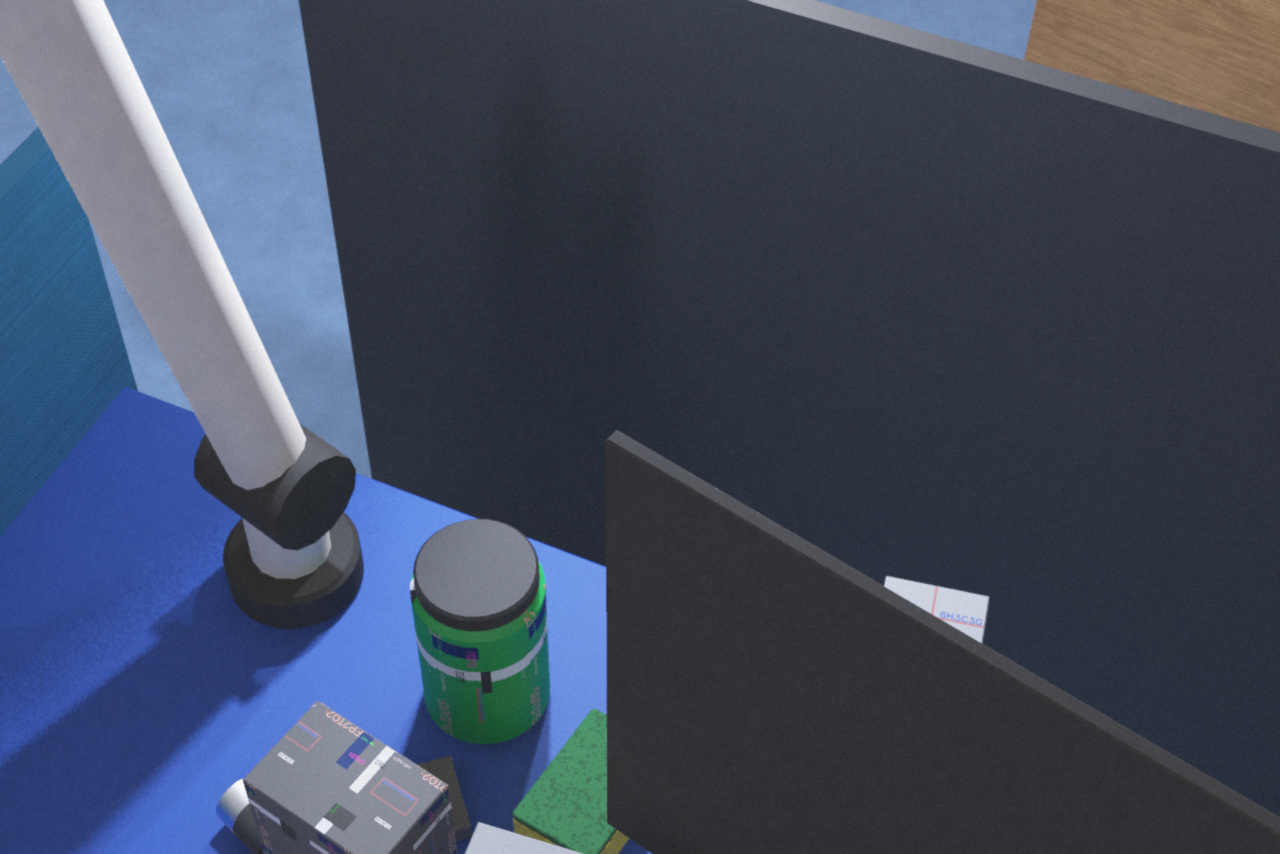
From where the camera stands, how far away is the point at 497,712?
1236 mm

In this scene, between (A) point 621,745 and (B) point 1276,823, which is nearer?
(B) point 1276,823

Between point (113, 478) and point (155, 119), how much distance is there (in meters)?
0.490

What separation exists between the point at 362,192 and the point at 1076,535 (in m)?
0.685

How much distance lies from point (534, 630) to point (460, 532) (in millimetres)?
76

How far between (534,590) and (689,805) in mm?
206

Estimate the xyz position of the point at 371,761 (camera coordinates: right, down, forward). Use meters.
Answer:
(-0.151, 0.188, 1.083)

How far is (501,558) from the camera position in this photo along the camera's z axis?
1188 mm

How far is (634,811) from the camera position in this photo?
1074 mm

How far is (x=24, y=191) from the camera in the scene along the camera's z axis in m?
1.267

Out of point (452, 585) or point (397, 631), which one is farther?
point (397, 631)

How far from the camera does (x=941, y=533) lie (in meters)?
1.697

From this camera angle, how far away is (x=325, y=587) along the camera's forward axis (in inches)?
51.47

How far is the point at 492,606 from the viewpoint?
45.88 inches

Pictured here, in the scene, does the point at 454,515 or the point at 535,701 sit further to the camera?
the point at 454,515

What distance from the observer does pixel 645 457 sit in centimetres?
83.8

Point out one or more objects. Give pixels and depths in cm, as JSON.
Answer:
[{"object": "jar", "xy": [481, 630], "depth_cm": 116.9}]

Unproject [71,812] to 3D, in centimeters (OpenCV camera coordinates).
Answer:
(-36.4, 24.7, 123.4)
